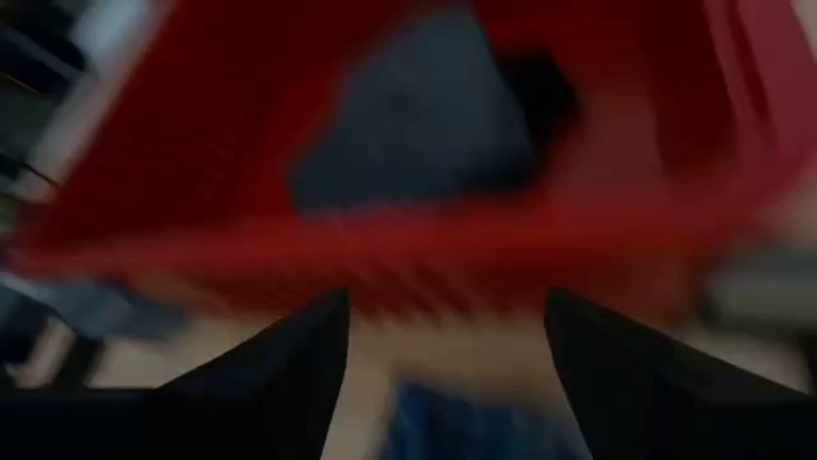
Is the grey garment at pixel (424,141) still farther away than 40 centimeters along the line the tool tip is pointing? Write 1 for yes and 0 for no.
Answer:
0
